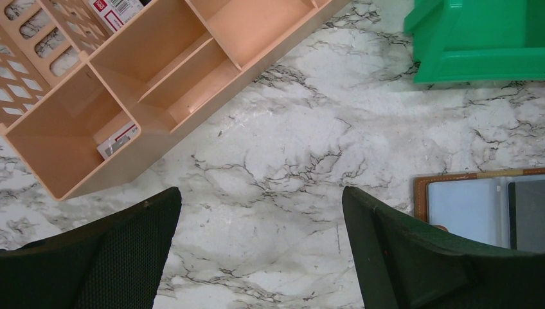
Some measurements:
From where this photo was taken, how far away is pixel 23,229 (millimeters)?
296 mm
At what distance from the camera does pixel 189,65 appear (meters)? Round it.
0.22 m
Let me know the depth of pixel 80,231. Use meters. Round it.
0.09 m
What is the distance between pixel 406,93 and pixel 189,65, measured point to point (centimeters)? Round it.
20 cm
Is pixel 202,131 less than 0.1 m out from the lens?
no
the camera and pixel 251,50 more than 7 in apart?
yes
